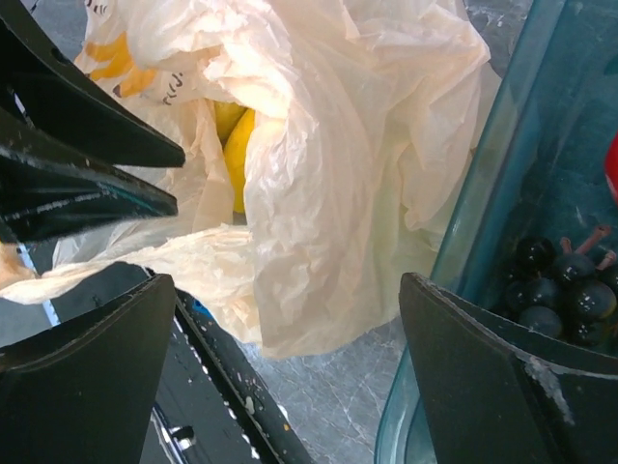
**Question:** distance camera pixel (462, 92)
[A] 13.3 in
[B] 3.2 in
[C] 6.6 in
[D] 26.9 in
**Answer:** [C]

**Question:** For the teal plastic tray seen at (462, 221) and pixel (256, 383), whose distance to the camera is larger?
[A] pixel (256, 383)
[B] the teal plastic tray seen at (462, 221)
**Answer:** [A]

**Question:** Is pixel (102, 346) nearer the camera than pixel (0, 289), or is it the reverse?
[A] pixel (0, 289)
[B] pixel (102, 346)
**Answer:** [B]

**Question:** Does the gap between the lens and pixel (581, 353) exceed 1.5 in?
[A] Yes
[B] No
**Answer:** [A]

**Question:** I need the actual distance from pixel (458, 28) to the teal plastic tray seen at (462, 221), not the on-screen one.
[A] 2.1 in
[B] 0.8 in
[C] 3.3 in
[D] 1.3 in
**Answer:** [C]

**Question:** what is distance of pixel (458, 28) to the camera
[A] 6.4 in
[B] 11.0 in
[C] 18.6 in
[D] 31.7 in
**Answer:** [A]

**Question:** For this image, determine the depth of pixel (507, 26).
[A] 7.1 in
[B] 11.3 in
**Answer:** [B]

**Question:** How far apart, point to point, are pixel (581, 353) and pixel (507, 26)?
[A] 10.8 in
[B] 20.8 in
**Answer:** [A]

